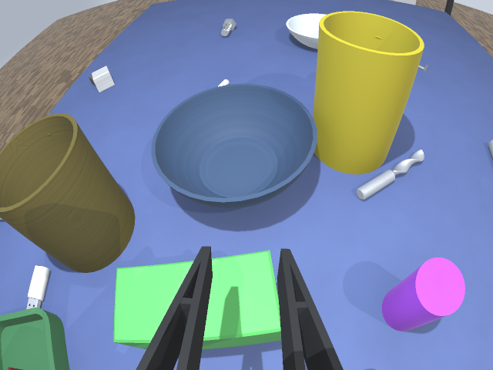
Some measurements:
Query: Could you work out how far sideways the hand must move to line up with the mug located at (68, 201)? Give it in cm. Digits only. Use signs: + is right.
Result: -10.4
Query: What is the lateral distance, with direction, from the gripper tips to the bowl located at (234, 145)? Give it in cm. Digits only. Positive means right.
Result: -1.3
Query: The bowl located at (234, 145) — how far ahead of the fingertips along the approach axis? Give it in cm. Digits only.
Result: 16.8
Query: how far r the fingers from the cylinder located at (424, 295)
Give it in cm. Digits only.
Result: 9.6
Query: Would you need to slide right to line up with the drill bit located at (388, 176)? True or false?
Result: True
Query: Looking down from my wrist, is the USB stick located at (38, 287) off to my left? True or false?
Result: True
